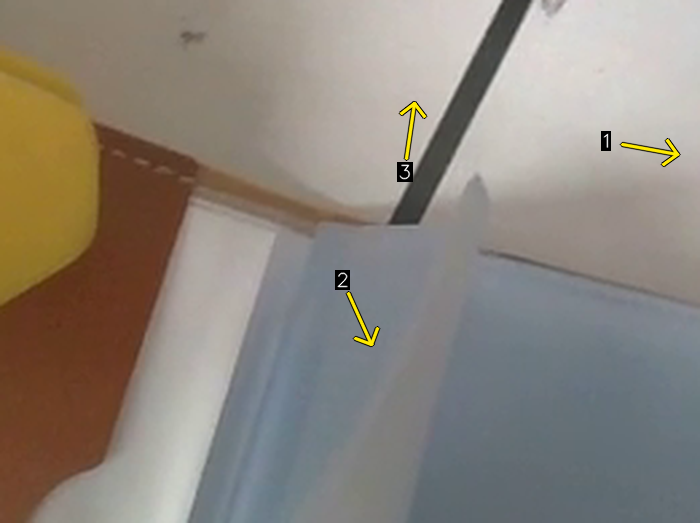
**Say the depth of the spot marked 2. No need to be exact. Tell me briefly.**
About 13 centimetres from the camera.

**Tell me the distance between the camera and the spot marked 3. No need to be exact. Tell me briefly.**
Around 15 centimetres.

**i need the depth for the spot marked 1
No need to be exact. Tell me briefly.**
Approximately 14 centimetres.

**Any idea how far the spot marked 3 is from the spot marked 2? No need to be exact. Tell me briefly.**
About 4 centimetres apart.

